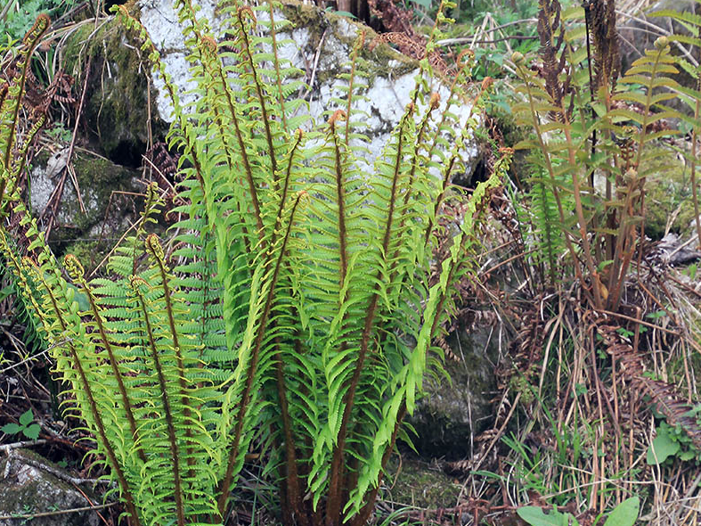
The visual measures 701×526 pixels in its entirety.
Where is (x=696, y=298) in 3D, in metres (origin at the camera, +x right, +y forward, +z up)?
(1.25, 3.06, -0.13)

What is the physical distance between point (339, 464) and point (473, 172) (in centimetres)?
142

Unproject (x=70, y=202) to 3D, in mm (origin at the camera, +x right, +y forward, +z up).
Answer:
(-1065, 3023, 230)

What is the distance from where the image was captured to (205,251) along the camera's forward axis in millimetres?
2273

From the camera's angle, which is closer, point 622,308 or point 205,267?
point 205,267

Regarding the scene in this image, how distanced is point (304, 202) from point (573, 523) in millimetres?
1448

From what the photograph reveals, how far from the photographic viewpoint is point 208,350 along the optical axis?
223 cm

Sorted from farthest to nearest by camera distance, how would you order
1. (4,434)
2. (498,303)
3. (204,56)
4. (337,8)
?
(337,8), (498,303), (4,434), (204,56)

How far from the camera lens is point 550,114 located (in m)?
2.80

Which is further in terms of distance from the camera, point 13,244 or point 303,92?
point 303,92

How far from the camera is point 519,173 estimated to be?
134 inches

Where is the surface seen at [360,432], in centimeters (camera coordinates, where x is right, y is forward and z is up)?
(3, 245, -51)

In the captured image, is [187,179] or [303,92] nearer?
[187,179]

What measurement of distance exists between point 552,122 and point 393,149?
2.42 ft

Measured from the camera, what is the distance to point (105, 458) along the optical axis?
224cm

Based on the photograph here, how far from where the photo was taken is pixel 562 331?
117 inches

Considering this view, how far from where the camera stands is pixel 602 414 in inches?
113

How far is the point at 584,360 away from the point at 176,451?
1.56 metres

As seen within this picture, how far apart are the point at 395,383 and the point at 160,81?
1552 mm

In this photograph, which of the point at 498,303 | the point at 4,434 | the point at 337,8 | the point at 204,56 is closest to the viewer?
the point at 204,56

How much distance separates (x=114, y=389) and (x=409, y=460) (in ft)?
3.94

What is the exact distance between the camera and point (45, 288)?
6.27ft

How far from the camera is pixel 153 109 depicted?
3.09 meters
